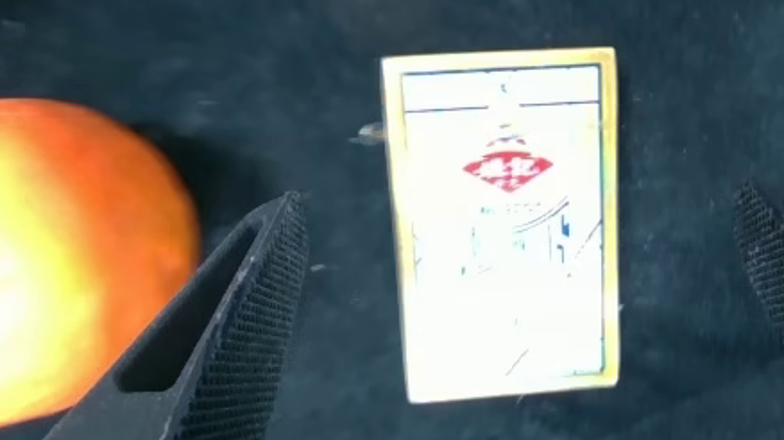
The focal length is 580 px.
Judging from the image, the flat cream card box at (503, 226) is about 9.7 cm long.
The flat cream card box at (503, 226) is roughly 6.1 cm across.
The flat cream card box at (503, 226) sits 16.0 cm from the camera.
